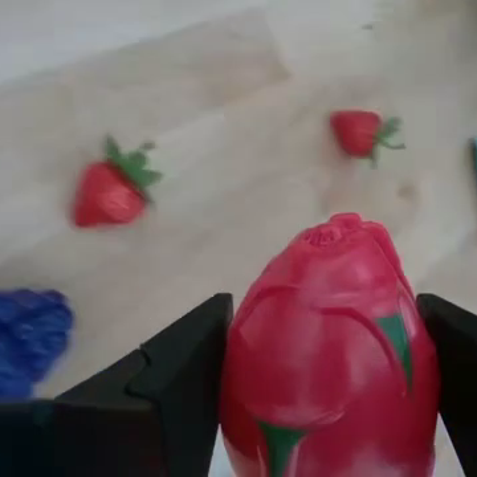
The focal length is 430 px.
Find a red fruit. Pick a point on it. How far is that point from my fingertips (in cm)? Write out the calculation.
Where the fingertips would meet: at (330, 317), depth ≈ 11.0 cm
Red fruit: at (330, 351), depth ≈ 7.9 cm
Forward = object depth - fingertip depth = 7.9 - 11.0 = -3.1 cm
Right of the fingertips ≈ -0.3 cm
Down from the fingertips ≈ 0.1 cm
Total distance = √(forward² + right² + down²) = √((-3.1)² + (-0.3)² + 0.1²) = 3.1 cm
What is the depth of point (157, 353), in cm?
7.3
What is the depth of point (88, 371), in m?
0.211
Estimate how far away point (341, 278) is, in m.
0.086
